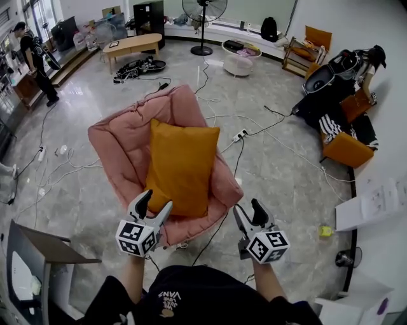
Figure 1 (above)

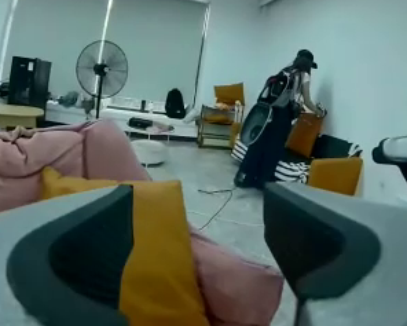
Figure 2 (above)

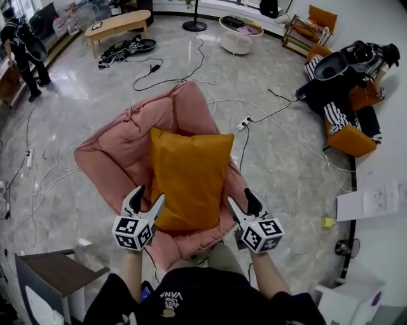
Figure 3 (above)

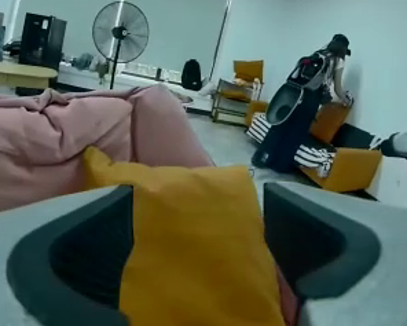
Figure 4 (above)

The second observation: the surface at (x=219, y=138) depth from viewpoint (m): 3.51
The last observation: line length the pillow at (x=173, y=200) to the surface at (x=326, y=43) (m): 3.07
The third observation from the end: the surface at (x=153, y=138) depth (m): 3.50
